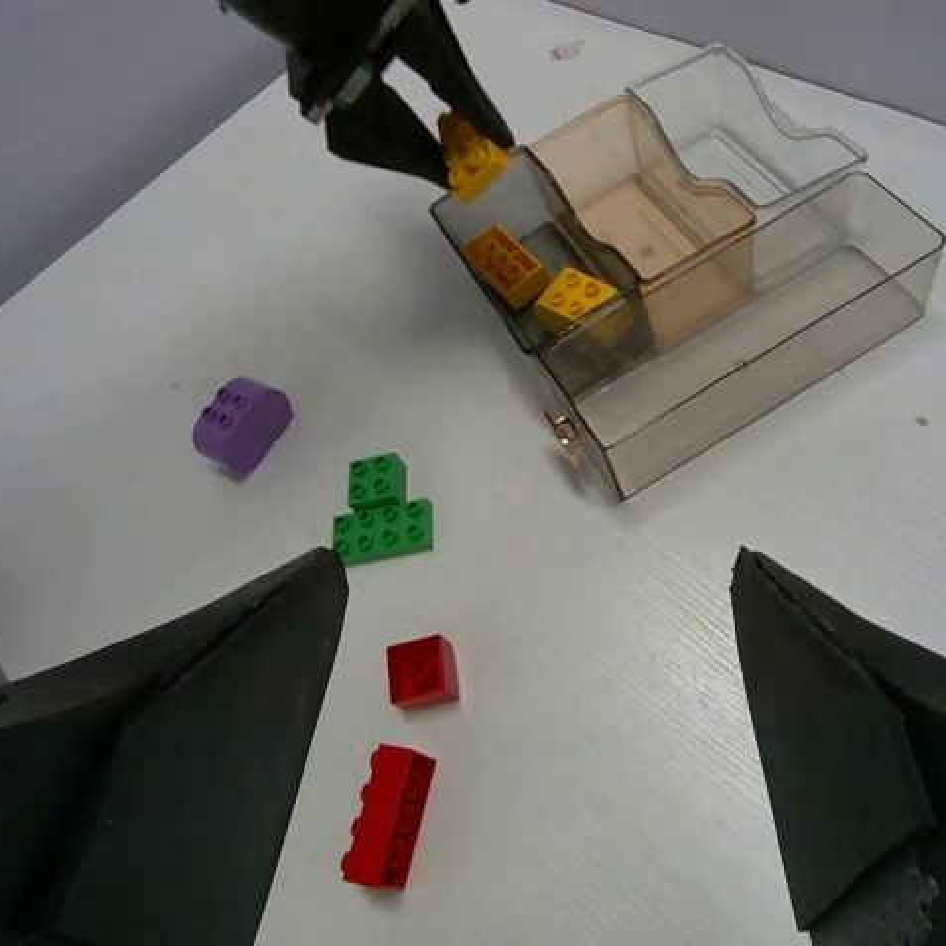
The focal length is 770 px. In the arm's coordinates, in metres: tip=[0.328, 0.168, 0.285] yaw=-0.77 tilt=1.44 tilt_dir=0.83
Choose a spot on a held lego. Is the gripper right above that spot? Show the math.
Held lego: pixel (468, 156)
Where the gripper would land: (679, 802)
Offset right in the image ≈ -0.079 m
Offset up in the image ≈ 0.305 m
Image right, in the arm's axes = (cos(yaw), sin(yaw)) = (cos(-0.77), sin(-0.77)) = (0.718, -0.696)
Image up, in the arm's axes = (-sin(yaw), cos(yaw)) = (0.696, 0.718)
Move = offset right × image right + offset up × image up = -0.079 × (0.718, -0.696) + 0.305 × (0.696, 0.718) = (0.156, 0.274) m
Goal = tip + move = (0.328, 0.168) + (0.156, 0.274) = (0.484, 0.442) m
Distance to move = √(0.156² + 0.274²) = 0.315 m
Lined up (within 0.02 m)? 0.315 ≥ 0.02, so no
